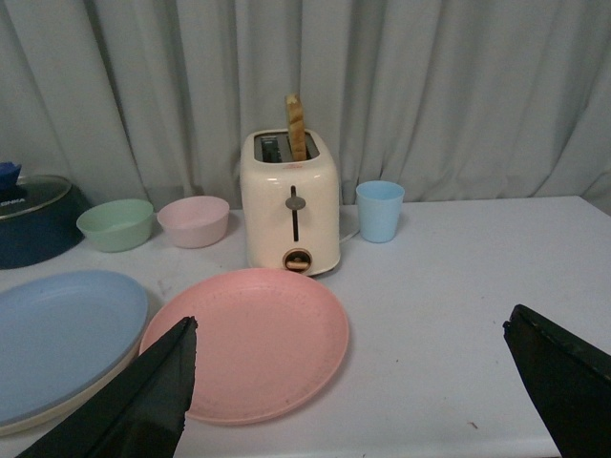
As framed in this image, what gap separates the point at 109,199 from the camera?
71.7 cm

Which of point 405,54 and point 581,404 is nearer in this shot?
point 581,404

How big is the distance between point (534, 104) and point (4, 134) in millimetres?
909

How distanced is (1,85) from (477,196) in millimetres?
859

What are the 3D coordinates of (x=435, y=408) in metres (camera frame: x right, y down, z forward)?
(0.127, 0.172, 0.370)

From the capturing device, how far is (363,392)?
387 millimetres

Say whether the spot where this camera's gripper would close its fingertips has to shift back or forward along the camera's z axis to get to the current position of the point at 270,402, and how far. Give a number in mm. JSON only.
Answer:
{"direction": "forward", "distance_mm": 274}

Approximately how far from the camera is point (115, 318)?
488mm

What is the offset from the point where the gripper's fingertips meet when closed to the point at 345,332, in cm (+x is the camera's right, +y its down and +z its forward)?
(3.6, 8.9, 32.7)

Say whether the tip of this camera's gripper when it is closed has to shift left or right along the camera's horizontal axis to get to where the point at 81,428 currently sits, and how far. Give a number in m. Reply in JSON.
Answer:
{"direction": "left", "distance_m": 0.046}

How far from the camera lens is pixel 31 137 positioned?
0.64 m

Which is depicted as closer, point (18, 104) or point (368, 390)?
point (368, 390)

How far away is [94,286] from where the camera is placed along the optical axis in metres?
0.53

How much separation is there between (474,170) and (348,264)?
33.5cm

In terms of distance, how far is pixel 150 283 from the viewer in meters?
0.56

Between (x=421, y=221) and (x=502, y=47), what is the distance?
0.31 metres

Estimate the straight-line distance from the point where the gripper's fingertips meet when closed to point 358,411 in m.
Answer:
0.31

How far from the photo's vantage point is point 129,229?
0.62 metres

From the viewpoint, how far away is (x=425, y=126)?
0.67m

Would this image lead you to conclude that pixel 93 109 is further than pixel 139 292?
Yes

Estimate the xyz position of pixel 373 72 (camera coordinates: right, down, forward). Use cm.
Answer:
(11.0, -26.1, 61.5)

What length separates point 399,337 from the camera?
45.3 centimetres

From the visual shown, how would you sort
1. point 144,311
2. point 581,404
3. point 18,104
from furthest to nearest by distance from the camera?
point 18,104 → point 144,311 → point 581,404

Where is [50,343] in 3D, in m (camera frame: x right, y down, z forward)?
(-0.308, 0.133, 0.454)

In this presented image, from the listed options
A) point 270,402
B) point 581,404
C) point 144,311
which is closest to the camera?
point 581,404

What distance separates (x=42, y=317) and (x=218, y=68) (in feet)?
1.42

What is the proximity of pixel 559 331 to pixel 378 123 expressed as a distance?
23.94 inches
